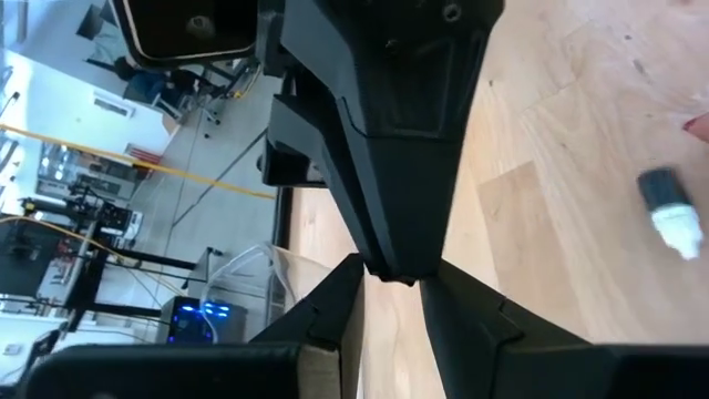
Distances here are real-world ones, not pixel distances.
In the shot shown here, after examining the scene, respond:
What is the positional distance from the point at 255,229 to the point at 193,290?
879 millimetres

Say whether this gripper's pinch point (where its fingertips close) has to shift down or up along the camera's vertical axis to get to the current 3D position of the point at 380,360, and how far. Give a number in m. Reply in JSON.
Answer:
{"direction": "down", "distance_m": 0.123}

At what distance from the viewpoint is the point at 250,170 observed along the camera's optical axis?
329.5 cm

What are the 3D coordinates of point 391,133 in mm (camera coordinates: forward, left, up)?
(90, -9, 17)

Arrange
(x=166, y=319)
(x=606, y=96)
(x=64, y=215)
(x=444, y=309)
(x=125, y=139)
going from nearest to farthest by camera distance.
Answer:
(x=444, y=309) → (x=606, y=96) → (x=166, y=319) → (x=64, y=215) → (x=125, y=139)

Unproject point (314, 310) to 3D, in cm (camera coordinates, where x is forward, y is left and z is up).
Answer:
(7.0, 0.8, -2.1)

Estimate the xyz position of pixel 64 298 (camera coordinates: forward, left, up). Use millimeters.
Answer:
(2265, 1867, -608)

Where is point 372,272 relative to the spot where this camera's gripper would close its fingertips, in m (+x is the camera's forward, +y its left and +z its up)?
(-0.010, 0.006, 0.000)

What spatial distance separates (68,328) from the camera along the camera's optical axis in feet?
7.59

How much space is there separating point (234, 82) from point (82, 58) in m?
2.04

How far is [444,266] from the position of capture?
9.5 centimetres

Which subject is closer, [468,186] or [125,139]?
[468,186]

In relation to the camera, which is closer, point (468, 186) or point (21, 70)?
point (468, 186)

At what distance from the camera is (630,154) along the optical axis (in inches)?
8.62

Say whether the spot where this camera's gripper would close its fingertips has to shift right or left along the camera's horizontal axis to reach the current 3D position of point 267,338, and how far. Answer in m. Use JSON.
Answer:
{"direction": "left", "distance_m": 0.025}

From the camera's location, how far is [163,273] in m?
3.23

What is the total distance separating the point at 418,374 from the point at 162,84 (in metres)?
5.44

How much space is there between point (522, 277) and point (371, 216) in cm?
19.6

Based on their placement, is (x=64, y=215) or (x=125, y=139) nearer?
(x=64, y=215)

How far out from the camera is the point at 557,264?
23.2 cm

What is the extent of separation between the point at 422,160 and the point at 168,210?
5.60 m

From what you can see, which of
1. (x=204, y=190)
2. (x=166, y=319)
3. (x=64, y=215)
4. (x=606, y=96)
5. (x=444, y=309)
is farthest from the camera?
(x=204, y=190)

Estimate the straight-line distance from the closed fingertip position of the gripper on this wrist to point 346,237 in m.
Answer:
0.31

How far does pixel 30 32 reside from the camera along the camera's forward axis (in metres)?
4.40

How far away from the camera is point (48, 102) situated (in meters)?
4.71

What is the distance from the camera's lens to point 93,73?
478.3 centimetres

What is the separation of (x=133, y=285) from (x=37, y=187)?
258.8 centimetres
